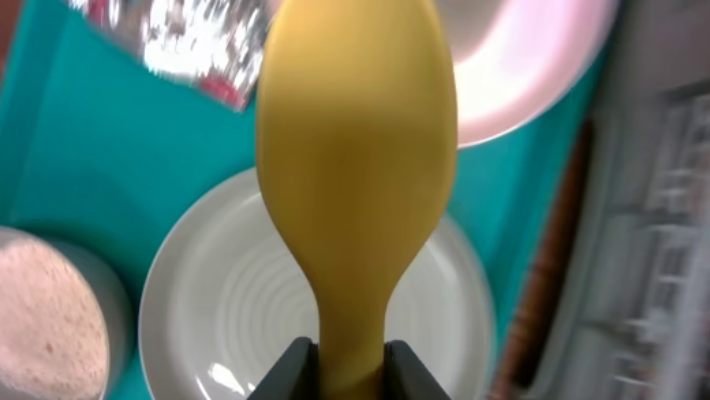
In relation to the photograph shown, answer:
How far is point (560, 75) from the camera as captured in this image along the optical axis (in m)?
0.231

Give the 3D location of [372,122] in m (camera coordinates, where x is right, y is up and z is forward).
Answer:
(0.003, 0.015, 0.088)

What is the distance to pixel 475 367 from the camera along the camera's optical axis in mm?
241

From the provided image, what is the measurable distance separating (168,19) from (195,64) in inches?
0.97

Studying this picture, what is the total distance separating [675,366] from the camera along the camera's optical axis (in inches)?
6.05

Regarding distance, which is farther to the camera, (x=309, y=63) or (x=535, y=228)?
(x=535, y=228)

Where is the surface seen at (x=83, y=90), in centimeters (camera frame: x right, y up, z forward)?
(-15.8, 6.3, 25.3)

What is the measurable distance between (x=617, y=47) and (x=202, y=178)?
0.783 feet

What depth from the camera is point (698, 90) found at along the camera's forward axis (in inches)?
6.85

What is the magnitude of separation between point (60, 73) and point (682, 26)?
31.8cm

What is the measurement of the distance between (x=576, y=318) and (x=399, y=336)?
9.2cm

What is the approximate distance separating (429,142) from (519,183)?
178 millimetres

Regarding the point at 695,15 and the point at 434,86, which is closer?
the point at 434,86

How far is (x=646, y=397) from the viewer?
6.36 inches

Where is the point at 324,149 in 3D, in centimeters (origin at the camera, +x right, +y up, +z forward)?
(-0.6, 1.0, 8.8)

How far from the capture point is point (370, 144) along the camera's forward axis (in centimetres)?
8.8

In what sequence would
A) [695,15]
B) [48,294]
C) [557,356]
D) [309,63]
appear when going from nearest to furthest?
[309,63] < [695,15] < [557,356] < [48,294]

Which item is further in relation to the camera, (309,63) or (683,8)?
(683,8)

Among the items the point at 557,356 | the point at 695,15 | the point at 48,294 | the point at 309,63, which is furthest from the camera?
the point at 48,294

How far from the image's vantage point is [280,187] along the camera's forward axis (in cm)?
9.0

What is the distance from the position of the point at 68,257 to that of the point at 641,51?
0.973 ft

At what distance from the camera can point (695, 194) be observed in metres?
0.161

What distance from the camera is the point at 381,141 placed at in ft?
0.289
